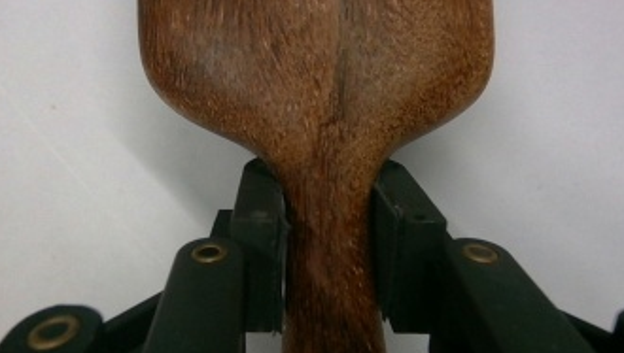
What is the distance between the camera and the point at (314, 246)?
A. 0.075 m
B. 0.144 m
A
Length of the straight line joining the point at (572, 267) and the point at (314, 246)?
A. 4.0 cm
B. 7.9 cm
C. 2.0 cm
B
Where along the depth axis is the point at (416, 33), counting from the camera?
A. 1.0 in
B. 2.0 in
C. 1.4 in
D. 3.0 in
D
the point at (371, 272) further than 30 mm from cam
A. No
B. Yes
B
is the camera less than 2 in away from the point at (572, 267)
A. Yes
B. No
B
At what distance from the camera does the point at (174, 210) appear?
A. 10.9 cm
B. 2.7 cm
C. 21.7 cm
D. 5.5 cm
A
